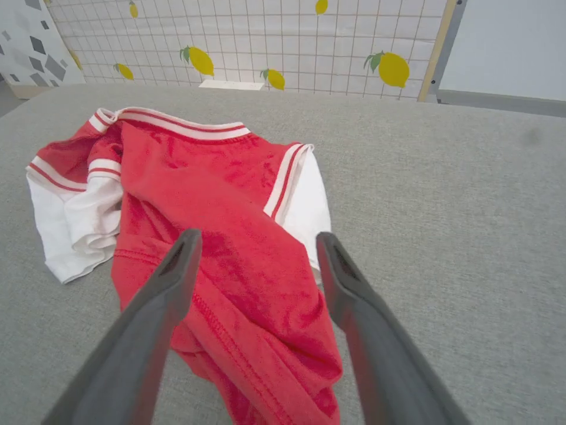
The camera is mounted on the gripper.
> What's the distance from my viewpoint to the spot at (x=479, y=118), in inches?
It's 13.8 inches away.
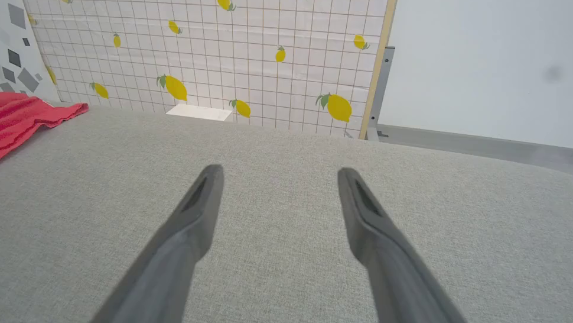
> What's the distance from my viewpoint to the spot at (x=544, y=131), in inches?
It's 41.1 inches away.
